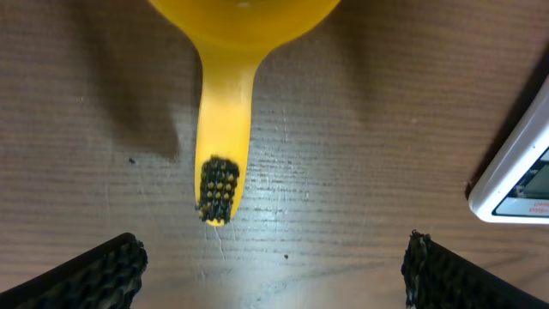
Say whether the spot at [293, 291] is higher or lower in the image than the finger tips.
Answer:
lower
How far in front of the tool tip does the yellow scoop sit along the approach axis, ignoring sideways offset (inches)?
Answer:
roughly 1.1 in
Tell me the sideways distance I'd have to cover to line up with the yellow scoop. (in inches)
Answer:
0.5 in to the left
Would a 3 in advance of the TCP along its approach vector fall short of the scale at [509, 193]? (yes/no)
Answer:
no
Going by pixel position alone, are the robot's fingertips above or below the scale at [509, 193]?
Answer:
below
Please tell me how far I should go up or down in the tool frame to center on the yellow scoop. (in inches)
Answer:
2.7 in up
